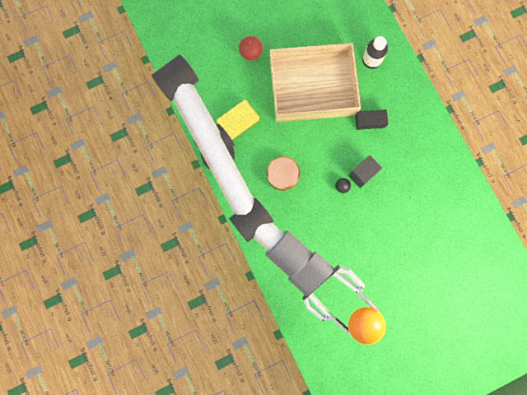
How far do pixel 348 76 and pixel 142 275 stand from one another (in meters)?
1.067

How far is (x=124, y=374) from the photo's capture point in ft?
6.515

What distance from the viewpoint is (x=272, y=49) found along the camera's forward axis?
1.438m

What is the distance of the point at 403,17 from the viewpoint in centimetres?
222.0

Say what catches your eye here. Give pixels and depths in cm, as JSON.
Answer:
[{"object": "block", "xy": [365, 171], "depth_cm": 137.7}, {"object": "ball", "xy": [342, 185], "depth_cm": 139.9}]

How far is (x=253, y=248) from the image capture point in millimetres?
1411

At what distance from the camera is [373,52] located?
1.412 m

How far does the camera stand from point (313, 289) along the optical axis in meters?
1.172

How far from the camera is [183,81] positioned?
1.112 metres

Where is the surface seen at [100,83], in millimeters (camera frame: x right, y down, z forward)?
(-636, -444, 2165)

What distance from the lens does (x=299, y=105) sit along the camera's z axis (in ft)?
4.826

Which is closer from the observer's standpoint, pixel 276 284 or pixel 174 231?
pixel 276 284

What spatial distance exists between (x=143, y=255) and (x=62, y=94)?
707 mm

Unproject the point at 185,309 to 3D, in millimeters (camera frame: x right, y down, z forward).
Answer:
(-283, 406, 2025)

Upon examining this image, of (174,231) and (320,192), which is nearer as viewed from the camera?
(320,192)

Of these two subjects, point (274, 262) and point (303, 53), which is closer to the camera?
point (274, 262)

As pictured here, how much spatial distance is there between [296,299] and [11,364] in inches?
47.15

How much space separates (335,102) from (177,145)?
0.836 meters
